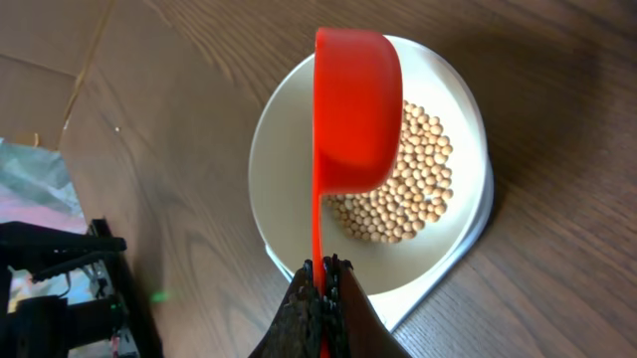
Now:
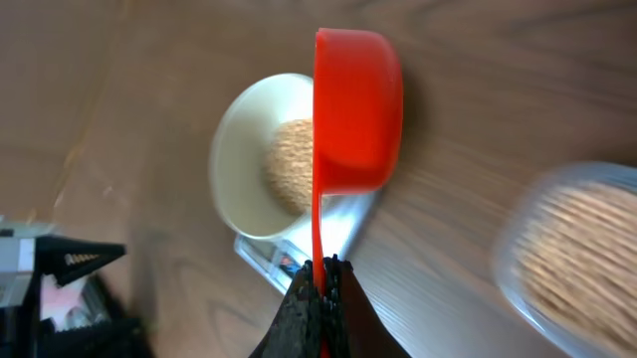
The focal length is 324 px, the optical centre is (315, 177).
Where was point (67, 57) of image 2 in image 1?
out of view
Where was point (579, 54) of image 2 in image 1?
out of view
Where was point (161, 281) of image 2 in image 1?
[170, 252]
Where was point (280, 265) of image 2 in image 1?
hidden
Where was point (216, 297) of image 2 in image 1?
[233, 293]
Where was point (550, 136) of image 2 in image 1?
out of view
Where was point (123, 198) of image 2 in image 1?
[135, 142]
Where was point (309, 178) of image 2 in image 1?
[389, 194]
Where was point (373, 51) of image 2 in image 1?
moved
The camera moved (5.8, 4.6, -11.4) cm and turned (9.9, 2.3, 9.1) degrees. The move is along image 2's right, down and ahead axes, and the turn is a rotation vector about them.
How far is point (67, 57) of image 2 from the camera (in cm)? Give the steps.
In image 1: out of view, so can't triangulate
Estimated depth ~ 78.9 cm
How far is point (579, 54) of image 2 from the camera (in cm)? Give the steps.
In image 1: out of view, so can't triangulate
Estimated depth ~ 27.4 cm
